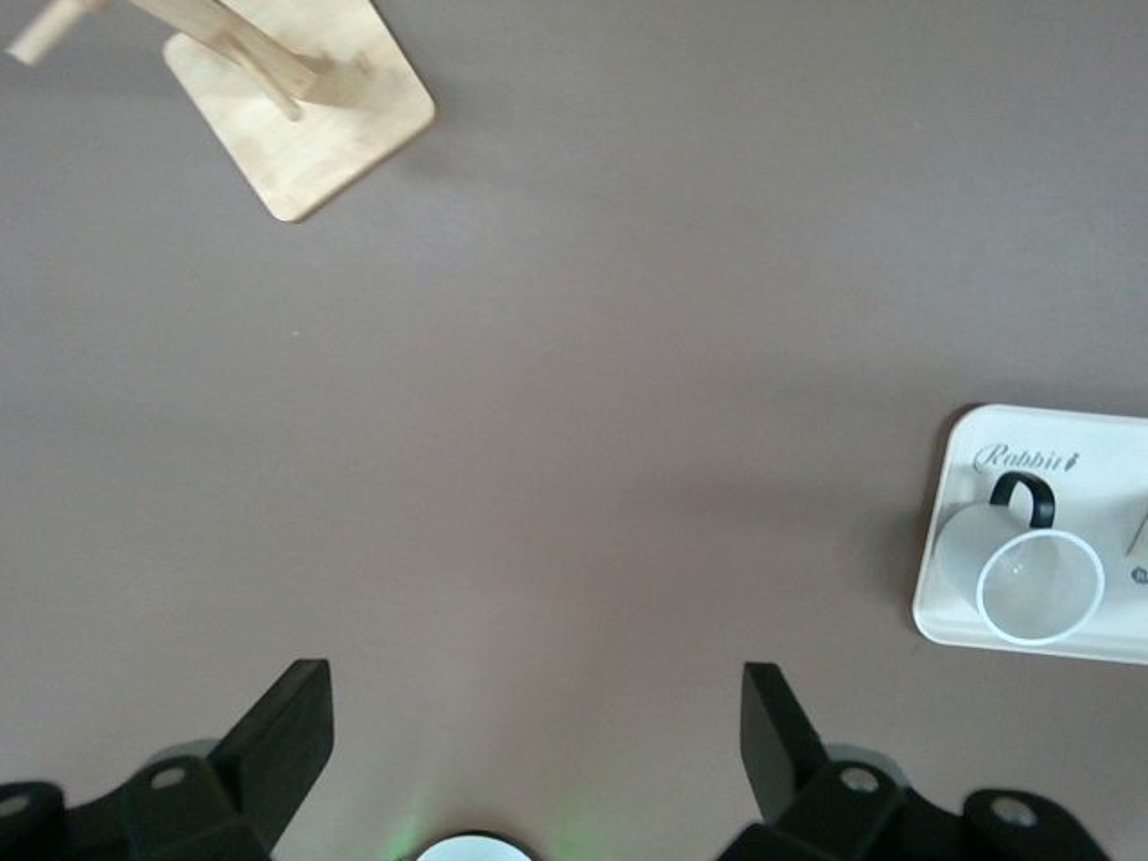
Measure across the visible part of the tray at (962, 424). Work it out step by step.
Real size: about 20.3 cm
Edge pixels: (1028, 652), (1051, 409)
Size in the image = sqrt((1051 - 1028)^2 + (652 - 409)^2) = 244 px
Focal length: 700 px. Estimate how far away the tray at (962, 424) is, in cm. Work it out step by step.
Depth = focal length * real size / size in the image = 700 * 20.3 / 244 = 58.2 cm
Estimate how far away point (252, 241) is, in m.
0.58
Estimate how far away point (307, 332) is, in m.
0.59
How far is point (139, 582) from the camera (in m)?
0.65
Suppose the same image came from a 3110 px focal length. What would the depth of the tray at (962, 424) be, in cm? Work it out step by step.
Depth = focal length * real size / size in the image = 3110 * 20.3 / 244 = 258.7 cm
